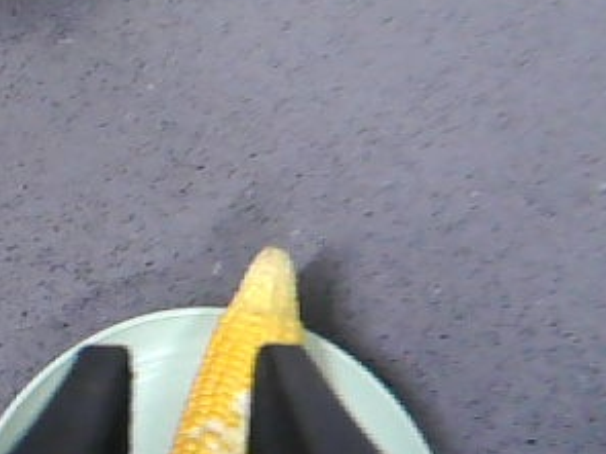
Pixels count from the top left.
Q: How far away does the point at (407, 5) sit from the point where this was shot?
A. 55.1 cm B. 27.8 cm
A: A
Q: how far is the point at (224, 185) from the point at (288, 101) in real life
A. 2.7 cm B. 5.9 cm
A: B
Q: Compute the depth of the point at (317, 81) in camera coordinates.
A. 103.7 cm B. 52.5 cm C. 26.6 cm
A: B
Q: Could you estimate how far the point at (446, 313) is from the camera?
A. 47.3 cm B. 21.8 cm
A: A
